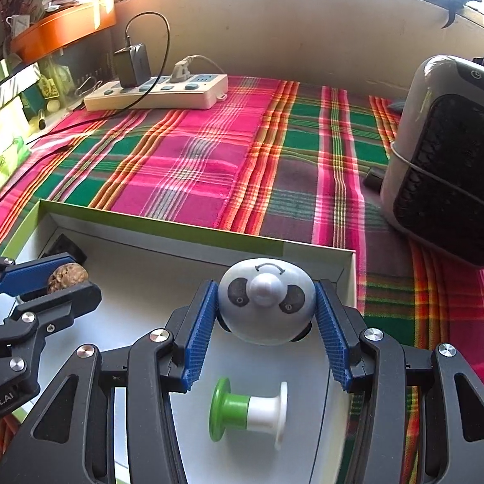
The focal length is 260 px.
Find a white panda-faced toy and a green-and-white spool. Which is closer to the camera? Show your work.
White panda-faced toy: at (266, 298), depth ≈ 10.3 cm
Green-and-white spool: at (263, 415), depth ≈ 8.2 cm
Depths: 8.2 < 10.3
Closer to the camera: green-and-white spool
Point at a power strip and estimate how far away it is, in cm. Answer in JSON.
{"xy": [198, 92], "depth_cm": 29.0}
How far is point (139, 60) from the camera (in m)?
0.304
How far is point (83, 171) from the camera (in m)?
0.229
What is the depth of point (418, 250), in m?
0.166
